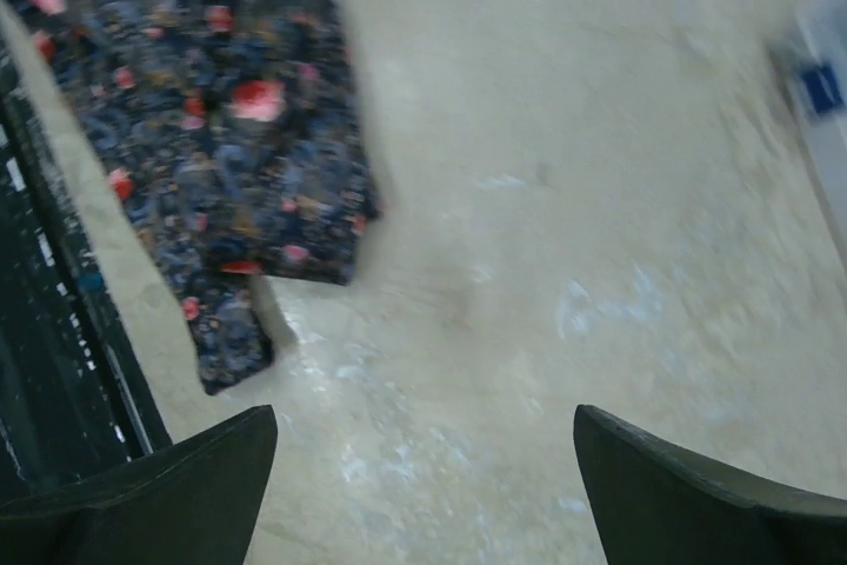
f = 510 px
- the fabric at (x=207, y=87) left/right from fingers: 0.110 metres left
- gripper approach offset of the fabric at (x=207, y=87): 0.180 metres
